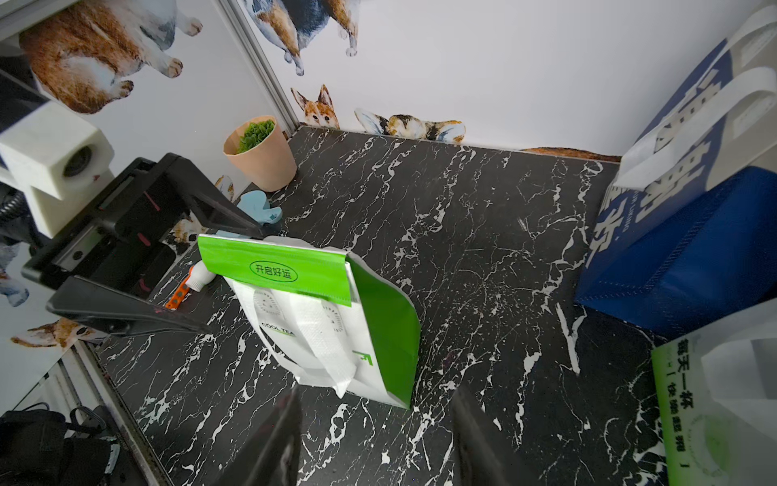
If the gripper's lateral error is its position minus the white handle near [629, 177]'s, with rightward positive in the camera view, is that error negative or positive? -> Negative
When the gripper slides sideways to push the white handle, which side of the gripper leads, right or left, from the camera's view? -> Right
